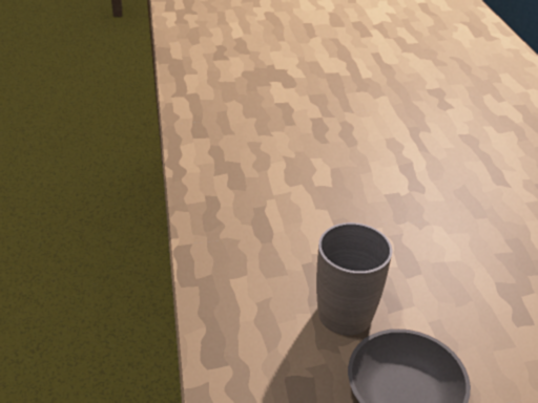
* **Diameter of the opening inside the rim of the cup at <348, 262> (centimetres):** 5 centimetres
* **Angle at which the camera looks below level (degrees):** 39 deg
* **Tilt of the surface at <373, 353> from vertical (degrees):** 43 deg
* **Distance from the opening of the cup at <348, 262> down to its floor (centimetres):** 7 centimetres
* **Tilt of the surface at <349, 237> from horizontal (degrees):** 89 deg
